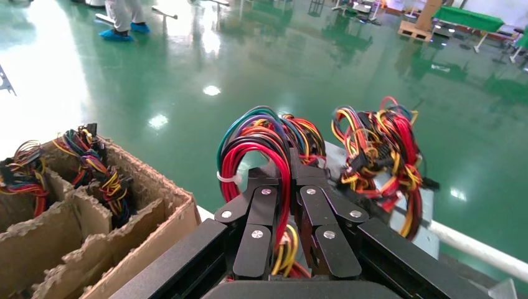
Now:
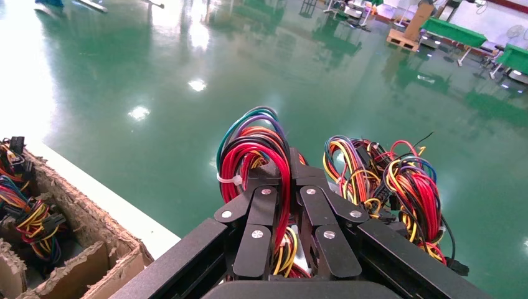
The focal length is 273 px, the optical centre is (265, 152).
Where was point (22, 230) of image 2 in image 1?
[104, 191]
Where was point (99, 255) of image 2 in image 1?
[159, 209]
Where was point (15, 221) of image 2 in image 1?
[99, 184]
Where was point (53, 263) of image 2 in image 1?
[123, 220]
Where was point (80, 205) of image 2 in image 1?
[143, 172]
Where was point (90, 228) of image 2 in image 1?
[151, 189]
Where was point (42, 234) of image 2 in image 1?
[117, 195]
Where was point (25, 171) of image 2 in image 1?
[100, 149]
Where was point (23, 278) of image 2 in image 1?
[110, 222]
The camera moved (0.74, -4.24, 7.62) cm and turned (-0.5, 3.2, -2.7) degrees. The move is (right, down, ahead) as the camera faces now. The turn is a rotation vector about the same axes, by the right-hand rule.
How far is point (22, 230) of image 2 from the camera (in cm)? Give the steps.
Match in image 1: (104, 191)
Lens distortion: small
With the camera's turn undone = (104, 191) rotated by (0.5, -3.2, 2.7) degrees = (81, 182)
Parallax in x = 81 − 22 = 59 px
Pixels from centre = 81 − 265 = -184 px
Depth = (focal length × move right − pixels from centre × move ahead) / parallax = (273 × 0.74 − (-184) × 7.62) / 59 = (202.02 − (-1402.08)) / 59 = 1604.1 / 59 = 27.2 cm
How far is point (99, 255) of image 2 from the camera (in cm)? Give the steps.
Match in image 1: (159, 209)
Lens distortion: small
With the camera's turn undone = (159, 209) rotated by (0.5, -3.2, 2.7) degrees = (139, 202)
Parallax in y = 202 − 255 = -53 px
Pixels from centre = 202 − 152 = 50 px
Depth = (focal length × move down − pixels from centre × move ahead) / parallax = (273 × (-4.24) − 50 × 7.62) / (-53) = (-1157.52 − 381) / (-53) = -1538.52 / (-53) = 29.0 cm
